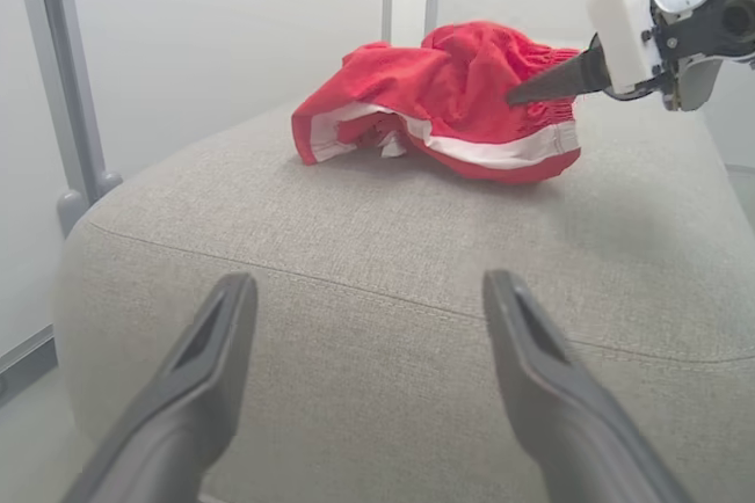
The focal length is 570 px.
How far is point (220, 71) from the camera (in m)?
0.98
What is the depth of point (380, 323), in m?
0.34
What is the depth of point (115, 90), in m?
0.77
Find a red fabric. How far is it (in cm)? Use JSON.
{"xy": [438, 85], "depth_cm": 41.2}
